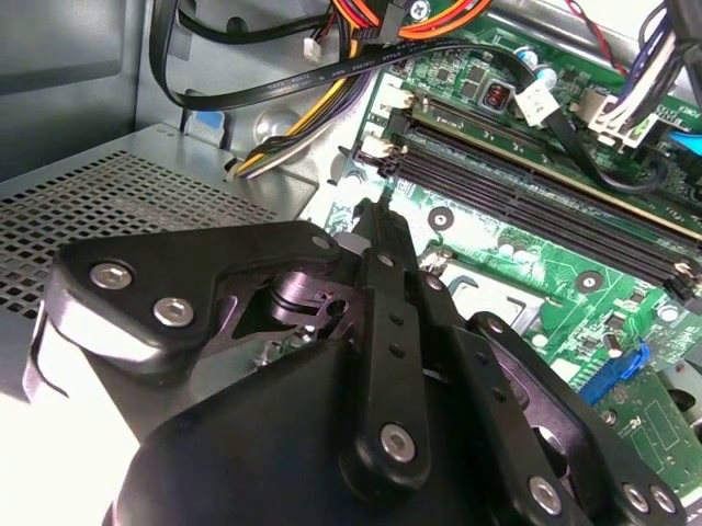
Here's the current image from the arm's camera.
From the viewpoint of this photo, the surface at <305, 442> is 7 centimetres away.
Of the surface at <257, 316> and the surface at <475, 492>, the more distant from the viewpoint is the surface at <257, 316>.
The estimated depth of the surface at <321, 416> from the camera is 7 centimetres.
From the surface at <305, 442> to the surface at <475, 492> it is 3 centimetres.
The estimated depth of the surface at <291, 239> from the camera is 11 centimetres.
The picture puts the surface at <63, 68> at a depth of 16 centimetres.
